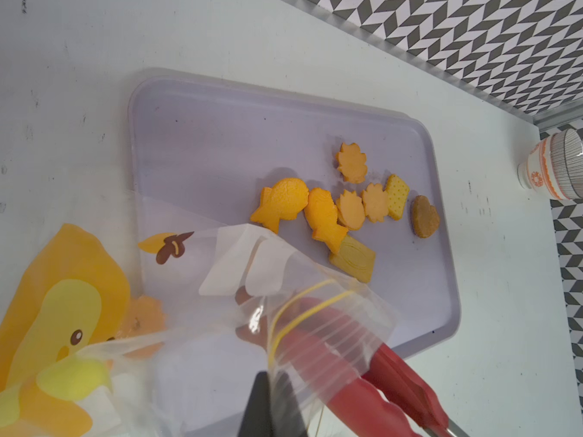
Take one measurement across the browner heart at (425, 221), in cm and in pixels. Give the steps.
True span ≈ 5.1 cm
Edge pixels: (425, 196), (425, 237)
Apparent span = 237 − 196 = 41 px
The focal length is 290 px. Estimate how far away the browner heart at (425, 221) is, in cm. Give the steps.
Depth = focal length × true span ÷ apparent span = 290 × 5.1 ÷ 41 = 36.1 cm
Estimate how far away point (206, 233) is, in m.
0.246
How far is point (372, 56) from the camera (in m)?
0.396
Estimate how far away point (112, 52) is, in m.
0.234
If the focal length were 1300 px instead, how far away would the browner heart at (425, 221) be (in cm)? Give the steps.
Depth = focal length × true span ÷ apparent span = 1300 × 5.1 ÷ 41 = 161.7 cm
